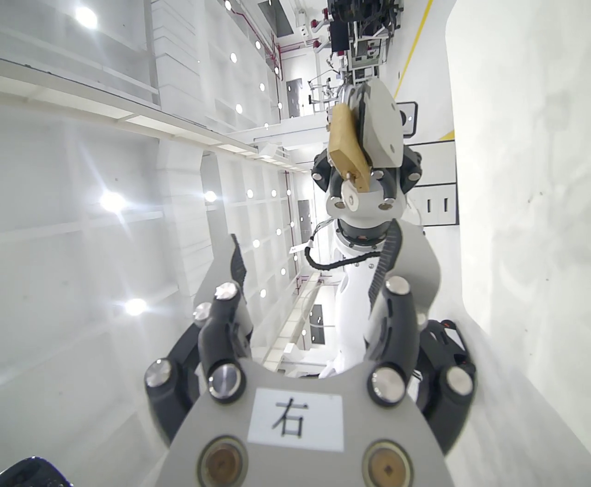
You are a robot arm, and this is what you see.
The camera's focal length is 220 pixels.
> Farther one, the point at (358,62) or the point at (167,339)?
The point at (358,62).
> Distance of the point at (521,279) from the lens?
1 ft.
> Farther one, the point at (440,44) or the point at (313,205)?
The point at (313,205).
